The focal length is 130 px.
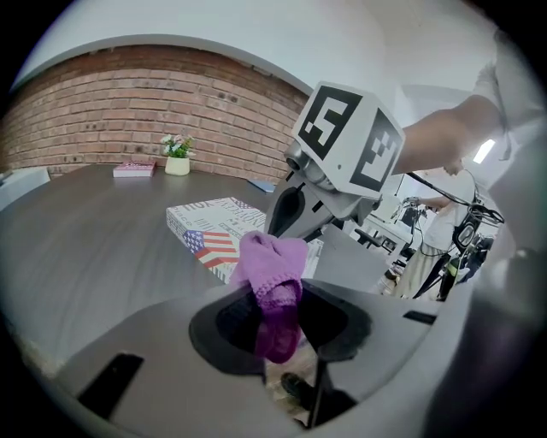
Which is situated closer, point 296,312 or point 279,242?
point 296,312

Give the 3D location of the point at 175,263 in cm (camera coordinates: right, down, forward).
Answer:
(-13.5, 6.3, 14.3)

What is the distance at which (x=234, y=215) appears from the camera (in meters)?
0.246

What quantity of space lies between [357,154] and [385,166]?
0.041 metres

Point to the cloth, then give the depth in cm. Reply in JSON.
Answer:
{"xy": [272, 262], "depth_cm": 10.1}

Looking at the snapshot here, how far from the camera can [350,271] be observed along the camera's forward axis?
245mm

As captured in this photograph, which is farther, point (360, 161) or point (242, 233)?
point (242, 233)

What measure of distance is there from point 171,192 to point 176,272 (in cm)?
29.9

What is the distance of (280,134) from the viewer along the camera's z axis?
2.522ft

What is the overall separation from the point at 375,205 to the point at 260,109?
83.8 centimetres

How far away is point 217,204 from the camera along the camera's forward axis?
268 mm

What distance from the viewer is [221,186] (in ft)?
1.694

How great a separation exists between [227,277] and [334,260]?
0.231 meters

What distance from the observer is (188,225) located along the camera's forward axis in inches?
6.72

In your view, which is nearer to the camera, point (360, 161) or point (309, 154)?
point (360, 161)

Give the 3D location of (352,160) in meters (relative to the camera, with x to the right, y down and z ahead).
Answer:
(0.046, -0.034, 0.067)

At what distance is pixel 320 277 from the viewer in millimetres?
207

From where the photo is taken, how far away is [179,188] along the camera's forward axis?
0.368 meters
